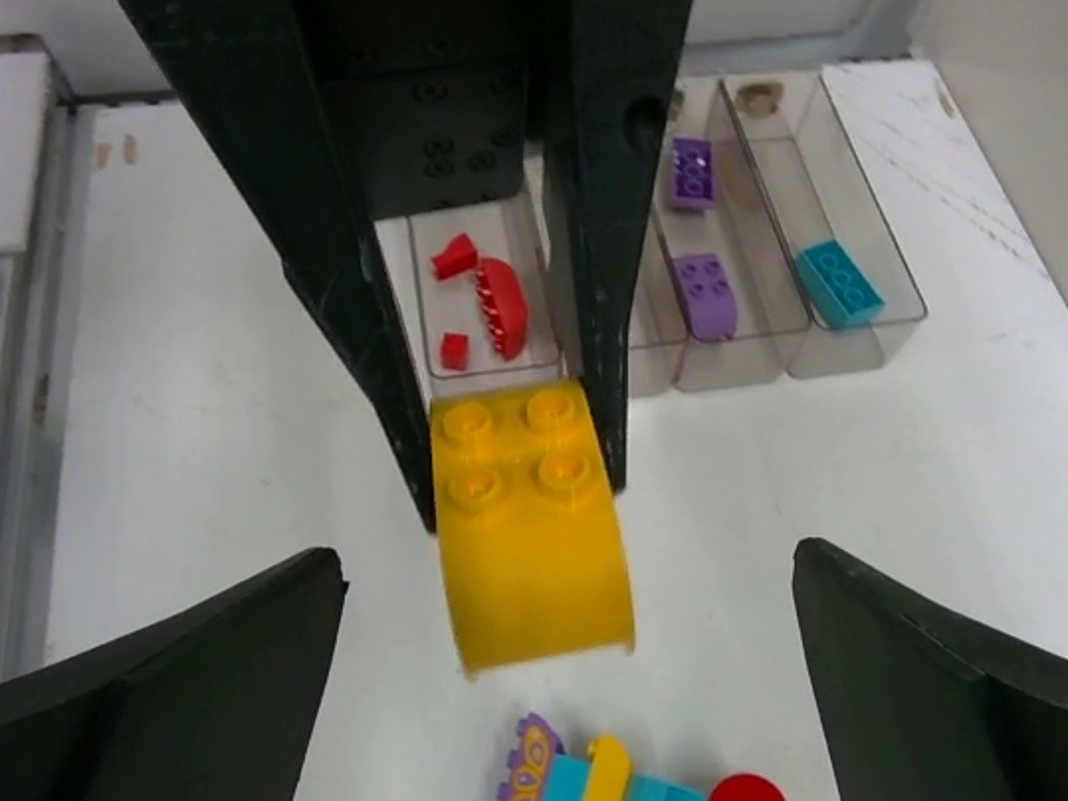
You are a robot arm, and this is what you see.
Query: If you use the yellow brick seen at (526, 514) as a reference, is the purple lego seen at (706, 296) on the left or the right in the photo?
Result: right
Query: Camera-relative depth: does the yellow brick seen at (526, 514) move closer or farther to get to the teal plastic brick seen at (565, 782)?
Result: farther
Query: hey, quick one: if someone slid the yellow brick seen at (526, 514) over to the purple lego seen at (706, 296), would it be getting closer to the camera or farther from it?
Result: farther
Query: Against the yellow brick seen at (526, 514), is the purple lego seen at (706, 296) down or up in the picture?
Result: up
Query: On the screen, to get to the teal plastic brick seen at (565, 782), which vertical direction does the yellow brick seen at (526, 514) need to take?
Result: down
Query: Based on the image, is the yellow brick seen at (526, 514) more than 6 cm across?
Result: no
